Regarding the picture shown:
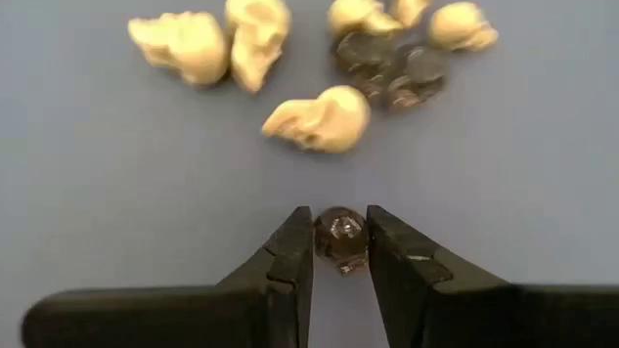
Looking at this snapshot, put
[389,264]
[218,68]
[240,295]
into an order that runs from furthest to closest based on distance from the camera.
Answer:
[218,68]
[389,264]
[240,295]

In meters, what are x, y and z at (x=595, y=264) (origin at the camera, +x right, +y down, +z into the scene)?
(0.108, 0.034, 0.120)

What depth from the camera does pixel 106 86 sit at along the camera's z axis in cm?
11.2

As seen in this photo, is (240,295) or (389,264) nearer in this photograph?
(240,295)

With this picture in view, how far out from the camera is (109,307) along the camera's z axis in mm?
35

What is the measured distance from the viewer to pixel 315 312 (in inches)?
4.36

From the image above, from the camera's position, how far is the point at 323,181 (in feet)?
0.377

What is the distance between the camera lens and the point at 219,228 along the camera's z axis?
11.1cm

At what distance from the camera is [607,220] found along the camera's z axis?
12.2 cm

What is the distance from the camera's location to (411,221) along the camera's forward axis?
11.6 centimetres

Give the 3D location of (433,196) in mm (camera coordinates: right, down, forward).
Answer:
(46, 8, 117)

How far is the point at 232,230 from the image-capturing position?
11.1 cm

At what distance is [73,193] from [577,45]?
0.653 ft

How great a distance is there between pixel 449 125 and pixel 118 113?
12.1cm

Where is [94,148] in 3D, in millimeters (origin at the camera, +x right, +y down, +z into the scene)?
(-75, -9, 110)

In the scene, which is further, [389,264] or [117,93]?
[117,93]

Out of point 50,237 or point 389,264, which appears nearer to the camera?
point 389,264

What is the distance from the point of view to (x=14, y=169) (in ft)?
0.352

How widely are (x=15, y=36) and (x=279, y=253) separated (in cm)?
12.4

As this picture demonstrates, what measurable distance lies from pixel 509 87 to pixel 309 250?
0.105 metres

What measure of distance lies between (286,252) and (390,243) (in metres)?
0.027

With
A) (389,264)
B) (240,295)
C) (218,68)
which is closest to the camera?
(240,295)

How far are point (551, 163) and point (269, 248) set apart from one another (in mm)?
116
